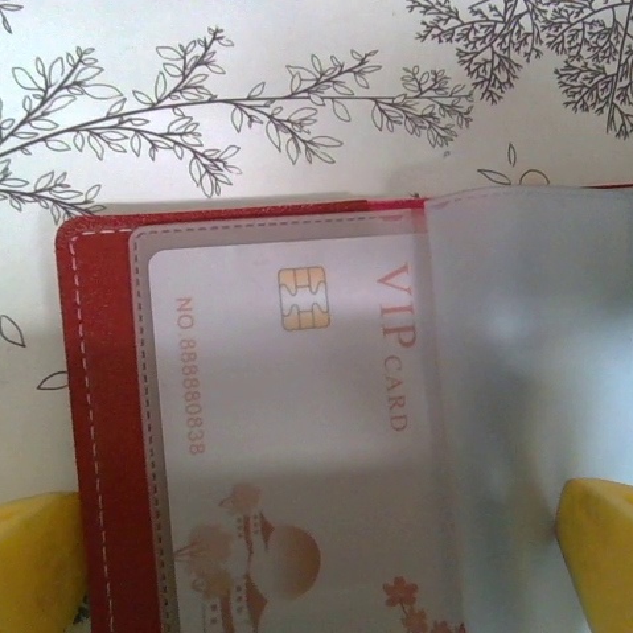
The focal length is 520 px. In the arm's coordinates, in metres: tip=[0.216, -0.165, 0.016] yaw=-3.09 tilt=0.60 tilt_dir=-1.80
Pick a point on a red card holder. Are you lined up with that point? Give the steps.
Red card holder: pixel (97, 436)
Where the gripper would land, going straight down: (321, 505)
Gap right in the image ≈ -0.038 m
Gap up in the image ≈ 0.014 m
Image right, in the arm's axes = (cos(yaw), sin(yaw)) = (cos(-3.09), sin(-3.09)) = (-0.999, -0.052)
Image up, in the arm's axes = (-sin(yaw), cos(yaw)) = (0.052, -0.999)
Move = gap right * image right + gap up * image up = -0.038 * (-0.999, -0.052) + 0.014 * (0.052, -0.999) = (0.039, -0.012) m
Target = tip + move = (0.216, -0.165) + (0.039, -0.012) = (0.255, -0.177) m
Distance to move = sqrt(0.039^2 + (-0.012)^2) = 0.041 m
Lined up (within 0.02 m)? 0.041 >= 0.02, so no
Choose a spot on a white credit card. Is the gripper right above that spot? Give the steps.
White credit card: pixel (282, 397)
Where the gripper would land, going straight down: (321, 505)
Gap right in the image ≈ -0.007 m
Gap up in the image ≈ 0.020 m
Image right, in the arm's axes = (cos(yaw), sin(yaw)) = (cos(-3.09), sin(-3.09)) = (-0.999, -0.052)
Image up, in the arm's axes = (-sin(yaw), cos(yaw)) = (0.052, -0.999)
Move = gap right * image right + gap up * image up = -0.007 * (-0.999, -0.052) + 0.020 * (0.052, -0.999) = (0.008, -0.020) m
Target = tip + move = (0.216, -0.165) + (0.008, -0.020) = (0.224, -0.185) m
Distance to move = sqrt(0.008^2 + (-0.020)^2) = 0.022 m
Lined up (within 0.02 m)? 0.022 >= 0.02, so no
